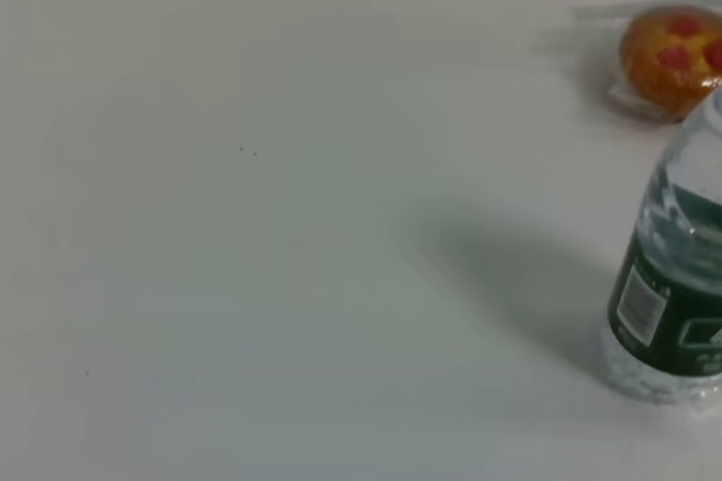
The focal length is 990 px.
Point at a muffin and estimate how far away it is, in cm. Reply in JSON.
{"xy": [675, 53], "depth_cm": 50.6}
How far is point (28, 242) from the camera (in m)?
0.480
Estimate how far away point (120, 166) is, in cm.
51.2
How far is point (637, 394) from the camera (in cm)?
42.7
